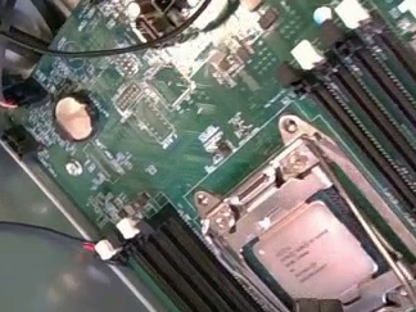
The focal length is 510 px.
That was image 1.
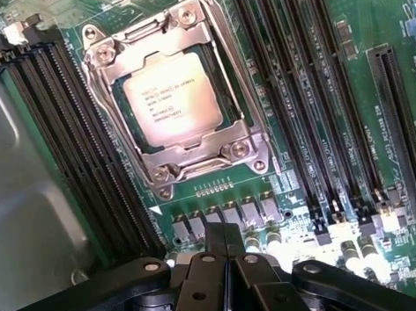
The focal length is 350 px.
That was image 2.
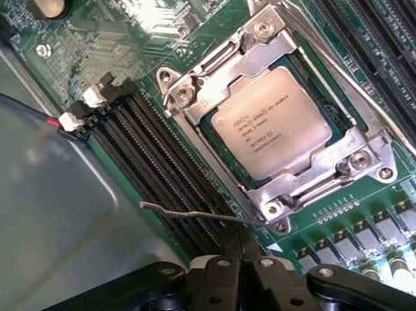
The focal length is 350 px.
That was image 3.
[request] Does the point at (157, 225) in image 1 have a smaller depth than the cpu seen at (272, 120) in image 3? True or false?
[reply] false
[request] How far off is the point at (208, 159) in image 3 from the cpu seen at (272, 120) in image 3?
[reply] 1.6 inches
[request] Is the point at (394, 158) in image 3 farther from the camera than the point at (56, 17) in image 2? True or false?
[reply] false
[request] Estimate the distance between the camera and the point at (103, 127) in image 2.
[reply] 7.5 inches
